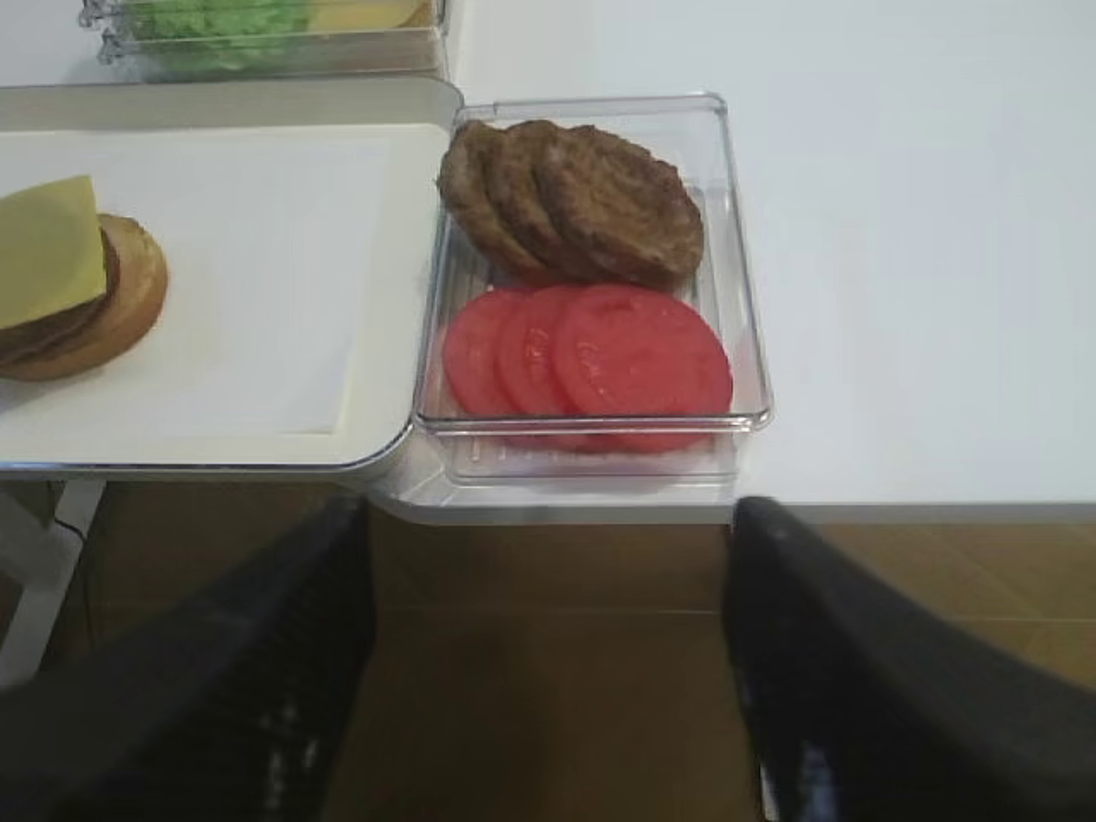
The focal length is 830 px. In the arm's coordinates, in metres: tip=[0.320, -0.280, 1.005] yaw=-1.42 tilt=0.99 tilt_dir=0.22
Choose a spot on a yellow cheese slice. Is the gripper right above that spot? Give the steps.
Yellow cheese slice: at (52, 244)
Where the gripper would land: (600, 787)
Gap right in the image ≈ -0.236 m
Gap up in the image ≈ 0.217 m
Image right, in the arm's axes = (cos(yaw), sin(yaw)) = (cos(-1.42), sin(-1.42)) = (0.150, -0.989)
Image up, in the arm's axes = (-sin(yaw), cos(yaw)) = (0.989, 0.150)
Move = gap right × image right + gap up × image up = -0.236 × (0.150, -0.989) + 0.217 × (0.989, 0.150) = (0.179, 0.266) m
Target = tip + move = (0.320, -0.280) + (0.179, 0.266) = (0.499, -0.014) m
Distance to move = √(0.179² + 0.266²) = 0.321 m
Lined up (within 0.02 m)? 0.321 ≥ 0.02, so no
